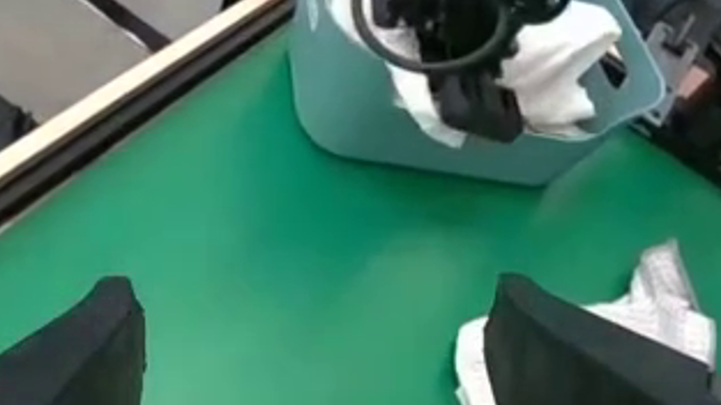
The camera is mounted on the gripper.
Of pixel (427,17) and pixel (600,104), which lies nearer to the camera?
Pixel (427,17) is closer to the camera.

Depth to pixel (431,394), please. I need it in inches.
Approximately 20.0 inches.

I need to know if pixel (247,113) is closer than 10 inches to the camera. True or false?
False

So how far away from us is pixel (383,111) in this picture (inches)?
Estimated at 22.1 inches.

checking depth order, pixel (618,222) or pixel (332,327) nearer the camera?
It's pixel (332,327).

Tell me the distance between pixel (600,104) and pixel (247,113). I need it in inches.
Approximately 11.7 inches.

